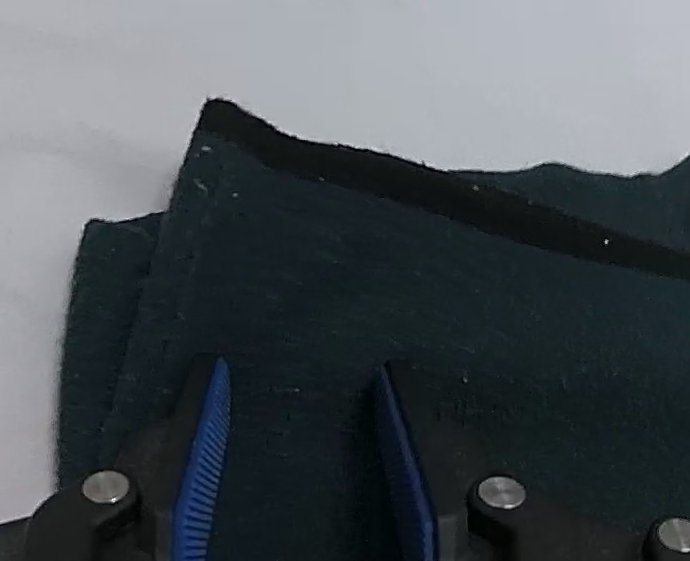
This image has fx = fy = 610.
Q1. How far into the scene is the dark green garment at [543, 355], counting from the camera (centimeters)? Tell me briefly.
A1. It's about 13.8 centimetres away.

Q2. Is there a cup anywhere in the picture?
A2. No, there is no cup in view.

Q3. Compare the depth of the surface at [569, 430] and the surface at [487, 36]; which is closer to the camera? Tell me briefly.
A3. The surface at [569, 430] sits closer.

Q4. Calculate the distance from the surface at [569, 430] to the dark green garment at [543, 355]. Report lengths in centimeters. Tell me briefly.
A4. Roughly 1.9 centimetres in a straight line.

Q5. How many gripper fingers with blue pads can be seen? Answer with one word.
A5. Two

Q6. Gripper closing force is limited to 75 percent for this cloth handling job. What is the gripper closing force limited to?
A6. The gripper closing force is limited to 75 percent.

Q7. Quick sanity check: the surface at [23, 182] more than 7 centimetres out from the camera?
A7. Yes

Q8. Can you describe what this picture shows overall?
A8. A dark green piece of fabric with a black band along its upper edge lies folded on a pale surface. Two black gripper fingers with blue ribbed inner pads reach in from the bottom of the view.

